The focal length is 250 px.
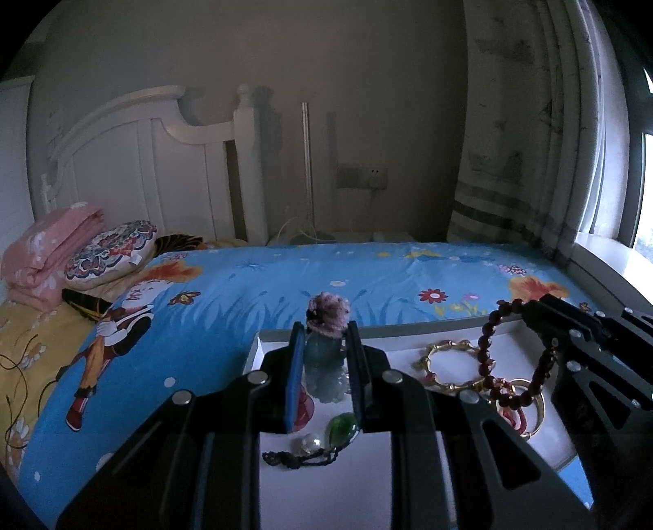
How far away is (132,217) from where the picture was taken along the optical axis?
2.779 ft

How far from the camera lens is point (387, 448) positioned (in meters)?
0.142

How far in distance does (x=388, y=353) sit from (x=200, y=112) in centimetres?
95.8

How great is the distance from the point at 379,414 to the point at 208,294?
0.999 ft

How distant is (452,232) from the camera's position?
0.671 meters

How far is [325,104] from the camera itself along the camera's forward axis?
0.717 meters

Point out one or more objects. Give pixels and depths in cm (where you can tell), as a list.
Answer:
- patterned cushion (110, 253): 51.4 cm
- white tray (327, 489)
- blue cartoon sheet (286, 277): 35.5 cm
- folded pink blanket (45, 253)
- gold link bangle (449, 363)
- white headboard (155, 163): 75.7 cm

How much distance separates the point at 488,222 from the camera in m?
0.561

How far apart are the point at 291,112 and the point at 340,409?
85.4 centimetres

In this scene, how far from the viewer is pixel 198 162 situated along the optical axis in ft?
2.532

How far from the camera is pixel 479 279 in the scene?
337mm

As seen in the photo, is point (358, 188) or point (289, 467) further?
point (358, 188)

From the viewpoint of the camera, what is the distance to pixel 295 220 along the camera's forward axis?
2.878 ft

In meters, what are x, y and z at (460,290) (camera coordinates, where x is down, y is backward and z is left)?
(0.031, -0.313, -0.187)

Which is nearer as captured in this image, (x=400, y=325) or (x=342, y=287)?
(x=400, y=325)

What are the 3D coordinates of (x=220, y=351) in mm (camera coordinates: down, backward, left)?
(85, -233, 107)

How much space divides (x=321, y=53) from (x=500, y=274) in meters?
0.848

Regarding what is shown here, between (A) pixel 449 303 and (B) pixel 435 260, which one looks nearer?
(A) pixel 449 303
